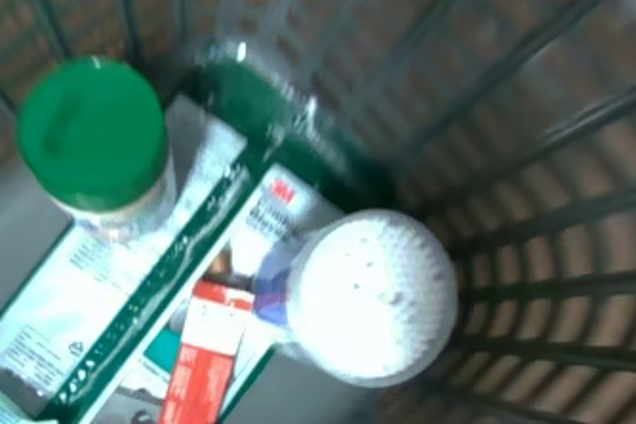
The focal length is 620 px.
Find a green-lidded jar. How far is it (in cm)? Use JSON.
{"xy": [92, 124], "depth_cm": 27.5}
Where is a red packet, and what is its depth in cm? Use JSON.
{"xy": [219, 310], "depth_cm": 34.6}
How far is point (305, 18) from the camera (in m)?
0.318
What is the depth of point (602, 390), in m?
0.218
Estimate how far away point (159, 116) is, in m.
0.277
